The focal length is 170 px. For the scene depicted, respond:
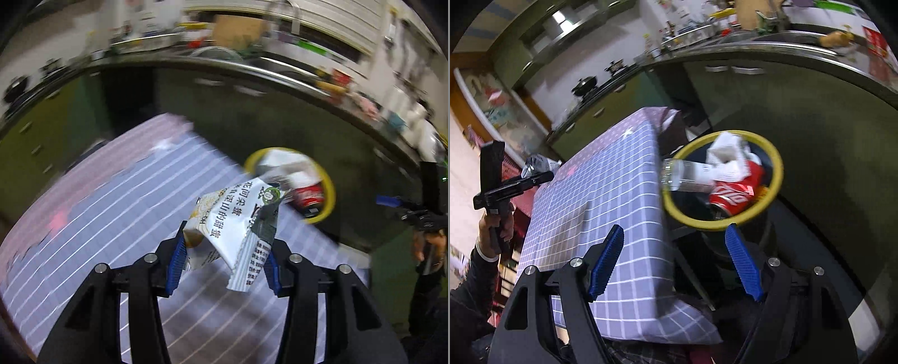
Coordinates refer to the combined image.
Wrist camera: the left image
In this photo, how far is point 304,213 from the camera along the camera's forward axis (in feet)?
1.17

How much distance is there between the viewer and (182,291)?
0.18m

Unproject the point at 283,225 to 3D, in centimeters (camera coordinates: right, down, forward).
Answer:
(9.9, 6.7, 26.1)

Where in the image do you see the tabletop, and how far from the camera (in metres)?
(112, 195), 0.255 metres

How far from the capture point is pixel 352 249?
3.152 feet

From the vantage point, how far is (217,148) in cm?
88.8

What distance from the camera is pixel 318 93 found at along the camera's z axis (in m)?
0.51

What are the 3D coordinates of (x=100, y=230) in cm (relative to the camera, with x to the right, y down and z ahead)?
(-19.3, 7.4, 21.6)

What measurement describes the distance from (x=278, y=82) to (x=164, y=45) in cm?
94.6

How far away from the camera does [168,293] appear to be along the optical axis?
64mm

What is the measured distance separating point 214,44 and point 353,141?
100.2cm

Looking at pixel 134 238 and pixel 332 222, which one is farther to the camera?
pixel 332 222

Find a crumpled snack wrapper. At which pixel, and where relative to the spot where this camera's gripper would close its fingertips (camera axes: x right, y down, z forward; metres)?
(237, 224), offset (0.008, -0.013, -0.041)

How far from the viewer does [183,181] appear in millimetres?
293

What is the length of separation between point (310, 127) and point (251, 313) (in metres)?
0.64

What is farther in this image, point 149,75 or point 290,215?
point 149,75

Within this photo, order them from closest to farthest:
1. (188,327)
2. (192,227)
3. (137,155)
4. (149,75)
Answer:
(192,227)
(188,327)
(137,155)
(149,75)

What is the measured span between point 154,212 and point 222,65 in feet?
1.99

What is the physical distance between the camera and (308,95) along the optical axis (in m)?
0.50
